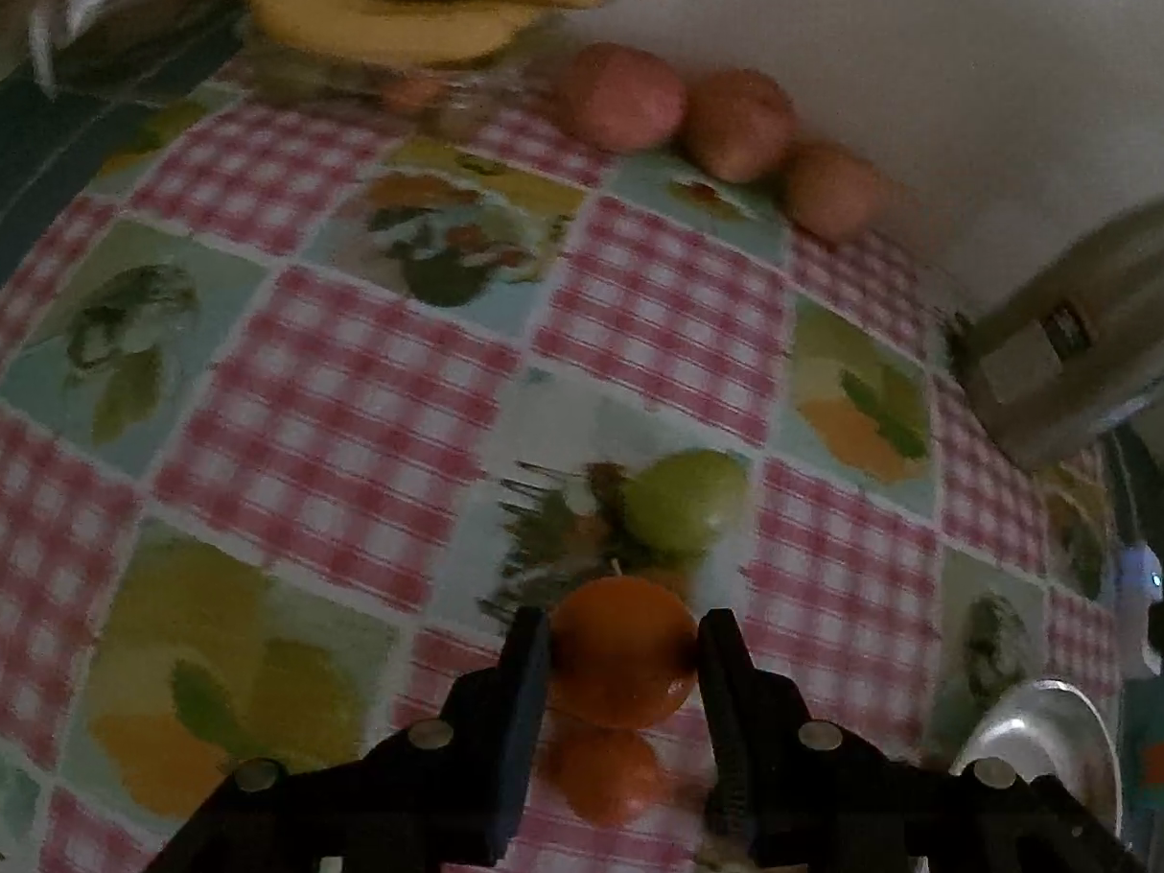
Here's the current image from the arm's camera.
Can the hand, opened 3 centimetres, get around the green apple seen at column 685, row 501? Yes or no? No
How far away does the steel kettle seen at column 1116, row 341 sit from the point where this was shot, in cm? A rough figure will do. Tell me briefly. Estimated at 26 centimetres.
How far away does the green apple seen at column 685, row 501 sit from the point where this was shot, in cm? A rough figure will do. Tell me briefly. 22 centimetres.
